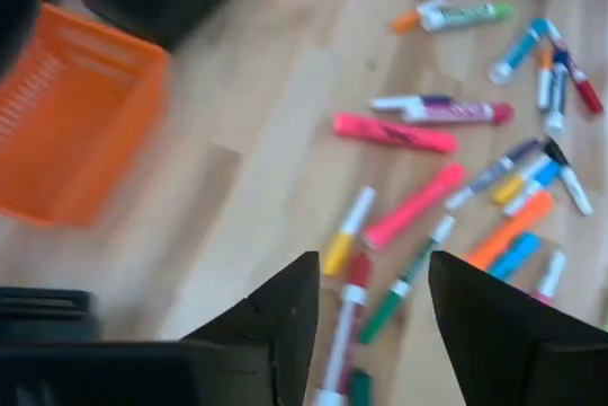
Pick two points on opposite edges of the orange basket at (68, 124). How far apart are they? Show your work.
Real size ≈ 15.8 cm
Edge pixels: (7, 212), (119, 32)
Size in pixels = √((119 - 7)² + (212 - 32)²) = 212 px
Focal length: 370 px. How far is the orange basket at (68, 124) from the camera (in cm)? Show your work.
Depth = focal length × real size / size in pixels = 370 × 15.8 / 212 = 27.6 cm
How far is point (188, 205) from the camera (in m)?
0.296
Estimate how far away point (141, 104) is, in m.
0.274
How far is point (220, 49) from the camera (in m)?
0.355
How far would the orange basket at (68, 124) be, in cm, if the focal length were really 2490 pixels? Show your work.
Depth = focal length × real size / size in pixels = 2490 × 15.8 / 212 = 185.6 cm
